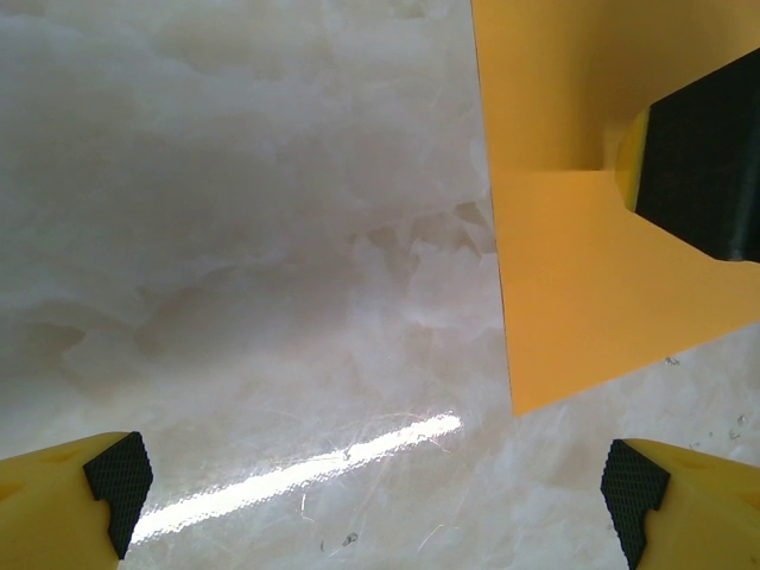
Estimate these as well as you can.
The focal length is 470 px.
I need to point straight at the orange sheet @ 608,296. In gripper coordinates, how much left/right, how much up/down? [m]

right: 0.104 meters; down: 0.022 meters

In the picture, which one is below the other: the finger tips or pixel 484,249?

the finger tips

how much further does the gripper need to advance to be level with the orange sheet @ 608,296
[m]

0.117 meters

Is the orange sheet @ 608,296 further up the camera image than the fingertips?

yes

